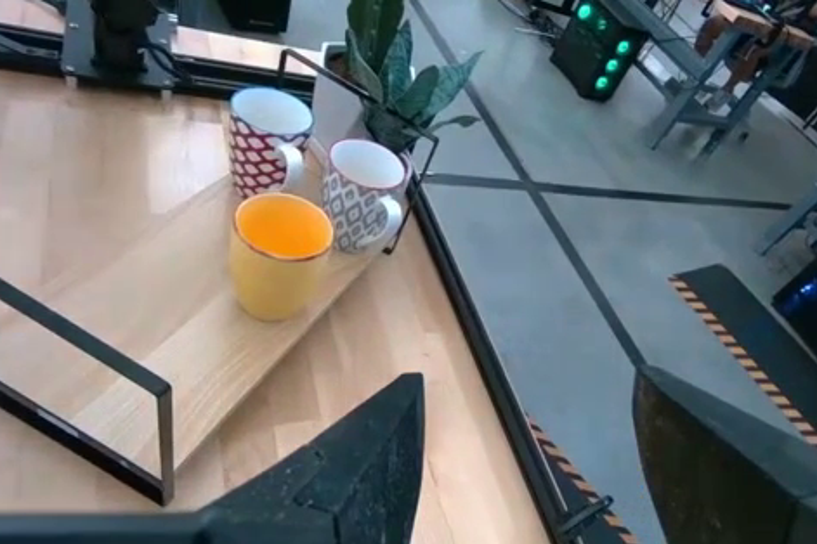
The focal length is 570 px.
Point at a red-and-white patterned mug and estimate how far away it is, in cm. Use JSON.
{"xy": [271, 115], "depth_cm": 57.5}
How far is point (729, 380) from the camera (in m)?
2.10
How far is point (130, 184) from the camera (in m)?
0.64
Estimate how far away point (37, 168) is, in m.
0.61
